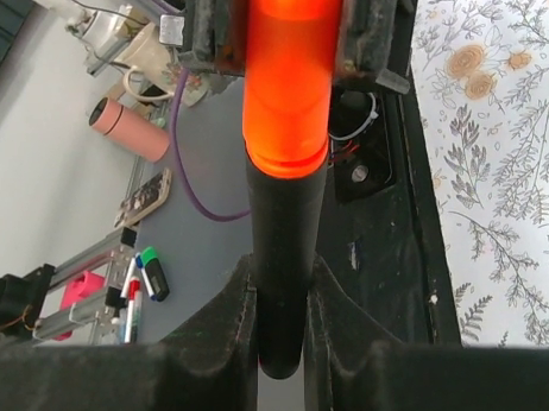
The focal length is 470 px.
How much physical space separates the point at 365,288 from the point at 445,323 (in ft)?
0.277

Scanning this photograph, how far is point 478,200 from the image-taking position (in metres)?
0.379

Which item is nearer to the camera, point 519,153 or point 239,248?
point 519,153

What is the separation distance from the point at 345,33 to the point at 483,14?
469 mm

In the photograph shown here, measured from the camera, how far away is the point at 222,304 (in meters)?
0.099

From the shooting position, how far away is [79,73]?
8.419ft

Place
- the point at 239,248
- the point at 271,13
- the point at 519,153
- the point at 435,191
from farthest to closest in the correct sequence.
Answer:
the point at 239,248 → the point at 435,191 → the point at 519,153 → the point at 271,13

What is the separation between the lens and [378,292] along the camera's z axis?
412 mm

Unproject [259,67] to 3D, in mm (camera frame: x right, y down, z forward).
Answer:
(-3, -24, 82)

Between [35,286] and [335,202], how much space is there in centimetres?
68.8

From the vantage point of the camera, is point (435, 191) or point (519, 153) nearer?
point (519, 153)

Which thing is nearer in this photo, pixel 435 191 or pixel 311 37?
pixel 311 37

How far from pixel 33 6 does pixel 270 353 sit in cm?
286.9

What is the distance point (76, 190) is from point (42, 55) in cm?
73.5

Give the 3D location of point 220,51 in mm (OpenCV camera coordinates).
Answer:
(-9, -25, 76)

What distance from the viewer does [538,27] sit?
0.409 m

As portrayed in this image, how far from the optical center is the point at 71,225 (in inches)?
90.80

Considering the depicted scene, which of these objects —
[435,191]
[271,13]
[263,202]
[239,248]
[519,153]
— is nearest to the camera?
[271,13]

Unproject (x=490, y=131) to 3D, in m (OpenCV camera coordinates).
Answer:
(0.188, -0.065, 0.399)

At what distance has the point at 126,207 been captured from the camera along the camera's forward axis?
0.855 m

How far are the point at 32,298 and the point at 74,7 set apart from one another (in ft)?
2.586

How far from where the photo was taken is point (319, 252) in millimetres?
483

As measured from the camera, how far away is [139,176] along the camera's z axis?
2.981 feet
